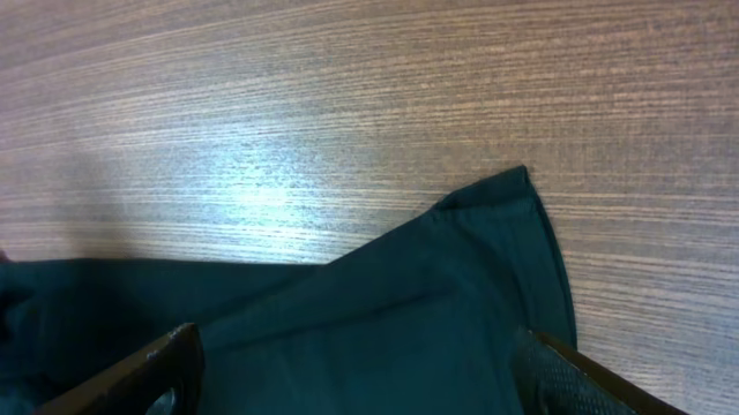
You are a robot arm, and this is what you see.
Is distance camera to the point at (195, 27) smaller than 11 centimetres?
no
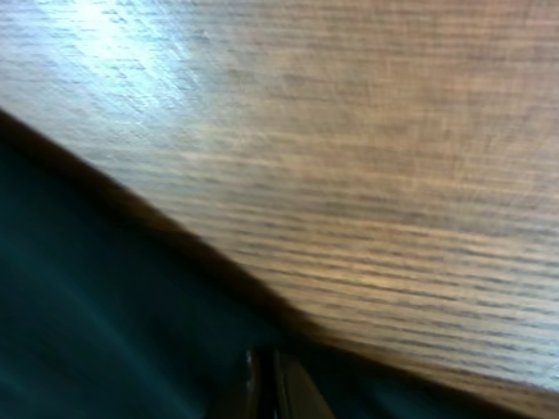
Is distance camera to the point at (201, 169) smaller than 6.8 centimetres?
no
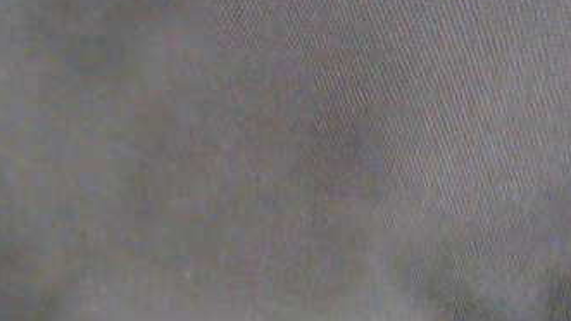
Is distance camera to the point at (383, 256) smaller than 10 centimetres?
no
